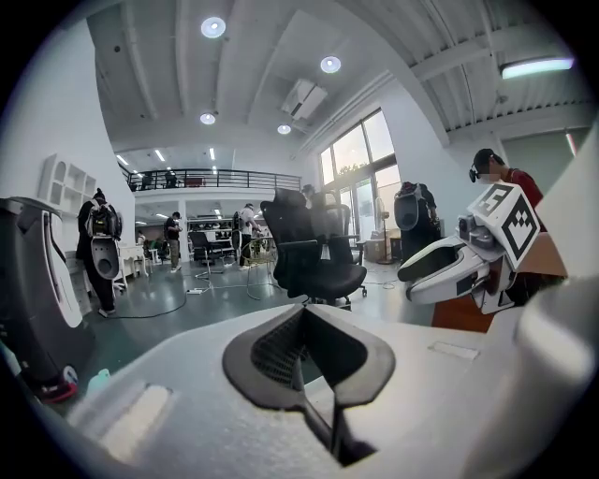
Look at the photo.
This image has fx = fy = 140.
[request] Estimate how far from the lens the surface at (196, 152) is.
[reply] roughly 4.60 m
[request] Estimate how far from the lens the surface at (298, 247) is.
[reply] roughly 0.70 m
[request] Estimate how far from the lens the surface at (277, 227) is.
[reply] roughly 1.02 m
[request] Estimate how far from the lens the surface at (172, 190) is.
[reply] roughly 3.83 m
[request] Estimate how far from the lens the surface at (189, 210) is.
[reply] roughly 5.12 m
